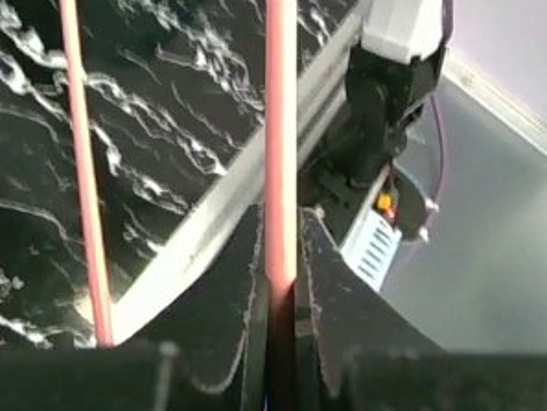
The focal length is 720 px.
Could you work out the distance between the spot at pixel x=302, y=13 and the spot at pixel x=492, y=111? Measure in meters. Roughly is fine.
0.28 m.
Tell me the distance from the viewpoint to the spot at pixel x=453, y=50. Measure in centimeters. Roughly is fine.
93 cm.
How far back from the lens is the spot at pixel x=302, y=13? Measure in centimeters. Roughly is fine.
83 cm.
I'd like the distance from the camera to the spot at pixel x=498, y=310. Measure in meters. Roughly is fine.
0.72 m.
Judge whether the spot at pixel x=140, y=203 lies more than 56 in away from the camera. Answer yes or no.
No.
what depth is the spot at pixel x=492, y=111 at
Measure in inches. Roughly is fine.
35 in.
